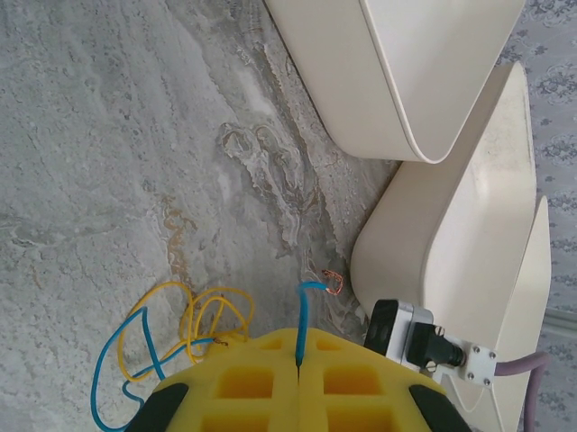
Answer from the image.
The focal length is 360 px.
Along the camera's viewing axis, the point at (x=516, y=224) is 53.1 cm out.
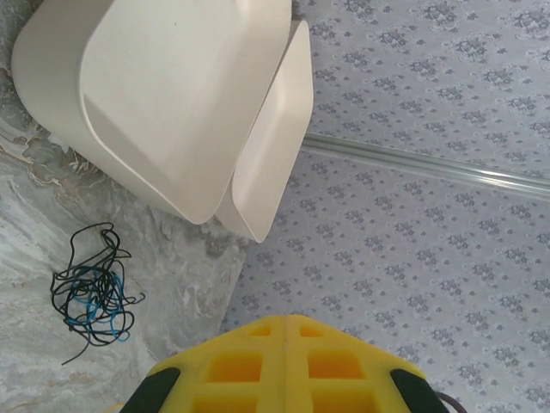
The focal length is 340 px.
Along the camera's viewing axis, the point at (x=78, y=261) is 33.3 cm out.
